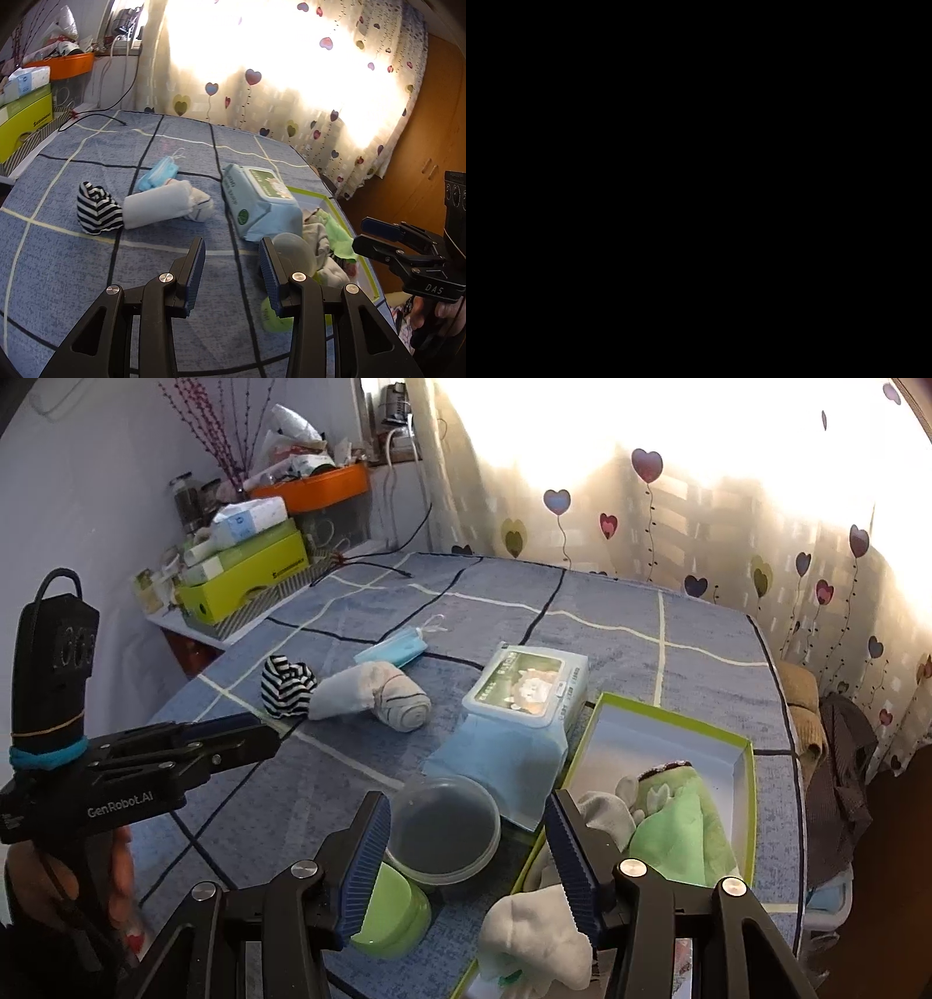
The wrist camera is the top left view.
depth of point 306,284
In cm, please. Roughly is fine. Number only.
7
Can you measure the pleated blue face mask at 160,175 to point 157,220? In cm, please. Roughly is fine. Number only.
8
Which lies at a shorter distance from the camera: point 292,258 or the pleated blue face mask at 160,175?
point 292,258
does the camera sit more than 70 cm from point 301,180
no
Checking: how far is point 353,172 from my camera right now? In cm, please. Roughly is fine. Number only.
91
